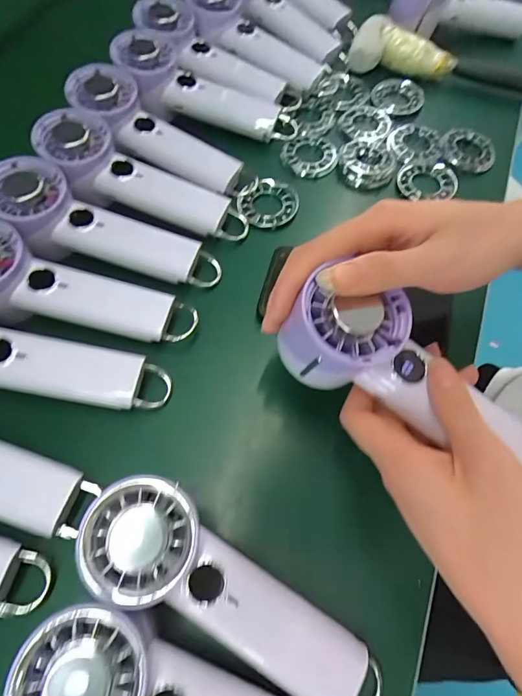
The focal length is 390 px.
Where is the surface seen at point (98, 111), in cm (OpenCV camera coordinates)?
(-14.6, -21.2, 35.3)

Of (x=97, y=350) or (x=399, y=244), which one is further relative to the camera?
(x=97, y=350)

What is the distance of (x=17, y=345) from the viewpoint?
11.13 inches

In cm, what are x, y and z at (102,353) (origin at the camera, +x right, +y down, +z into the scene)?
(-11.9, 0.4, 29.5)

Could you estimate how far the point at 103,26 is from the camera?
99.4cm

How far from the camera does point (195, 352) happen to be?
1.063 feet

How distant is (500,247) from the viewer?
8.12 inches

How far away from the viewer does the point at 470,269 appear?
202 millimetres

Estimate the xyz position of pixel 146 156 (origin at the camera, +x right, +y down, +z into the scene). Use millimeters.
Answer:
(-111, -185, 380)

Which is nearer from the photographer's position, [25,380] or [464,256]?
[464,256]

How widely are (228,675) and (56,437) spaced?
0.632 ft

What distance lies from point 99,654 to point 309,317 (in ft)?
0.65

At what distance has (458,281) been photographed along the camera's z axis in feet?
0.68

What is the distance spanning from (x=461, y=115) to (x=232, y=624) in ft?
2.00

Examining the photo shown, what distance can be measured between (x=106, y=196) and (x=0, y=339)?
156 millimetres

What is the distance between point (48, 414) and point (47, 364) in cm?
4.0

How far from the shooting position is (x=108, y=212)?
33.6cm

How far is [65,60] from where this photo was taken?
1128 mm

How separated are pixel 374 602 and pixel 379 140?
43.0 centimetres

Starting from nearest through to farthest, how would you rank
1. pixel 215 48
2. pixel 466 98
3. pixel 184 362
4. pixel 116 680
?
pixel 116 680 < pixel 184 362 < pixel 215 48 < pixel 466 98

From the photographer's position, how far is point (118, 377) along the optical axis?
29.0 cm

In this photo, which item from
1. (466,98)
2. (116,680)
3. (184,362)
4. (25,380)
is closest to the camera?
(116,680)

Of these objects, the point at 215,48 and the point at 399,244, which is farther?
the point at 215,48
